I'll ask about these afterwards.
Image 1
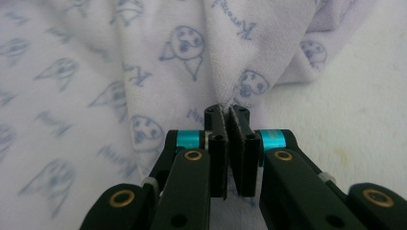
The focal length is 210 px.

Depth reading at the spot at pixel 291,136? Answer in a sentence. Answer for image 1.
Relative to the camera, the spot at pixel 291,136 sits at a depth of 8.1 cm.
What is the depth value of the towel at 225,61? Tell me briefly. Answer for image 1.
The towel at 225,61 is at a depth of 10.2 cm.
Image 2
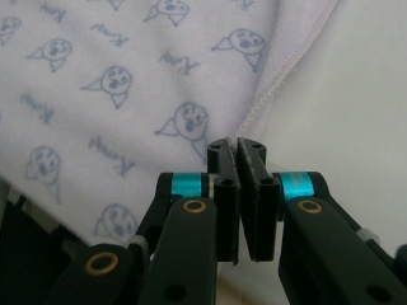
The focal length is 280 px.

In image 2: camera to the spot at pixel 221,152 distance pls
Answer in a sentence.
The spot at pixel 221,152 is at a depth of 9.5 cm.
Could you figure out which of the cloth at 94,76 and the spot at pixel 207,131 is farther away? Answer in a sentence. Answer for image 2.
As for the cloth at 94,76 and the spot at pixel 207,131, the farther away is the cloth at 94,76.
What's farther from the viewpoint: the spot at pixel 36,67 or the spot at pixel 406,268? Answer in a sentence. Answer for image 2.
From the camera's viewpoint, the farther of the spot at pixel 36,67 and the spot at pixel 406,268 is the spot at pixel 36,67.
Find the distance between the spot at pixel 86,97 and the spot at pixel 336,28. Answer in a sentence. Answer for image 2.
The straight-line distance between the spot at pixel 86,97 and the spot at pixel 336,28 is 14.1 cm.
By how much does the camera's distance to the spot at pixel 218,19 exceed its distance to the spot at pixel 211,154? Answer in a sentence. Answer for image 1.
Behind the spot at pixel 211,154, at a greater camera distance, sits the spot at pixel 218,19, by 3.0 cm.
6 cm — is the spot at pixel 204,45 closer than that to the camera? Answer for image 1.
nope
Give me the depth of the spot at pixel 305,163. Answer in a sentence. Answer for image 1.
The spot at pixel 305,163 has a depth from the camera of 6.6 cm.
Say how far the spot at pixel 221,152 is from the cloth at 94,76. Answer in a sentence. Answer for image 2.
Going straight from the spot at pixel 221,152 to the cloth at 94,76 covers 10.3 cm.
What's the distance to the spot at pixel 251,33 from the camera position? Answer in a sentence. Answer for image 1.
From the lens, the spot at pixel 251,33 is about 10.3 cm away.
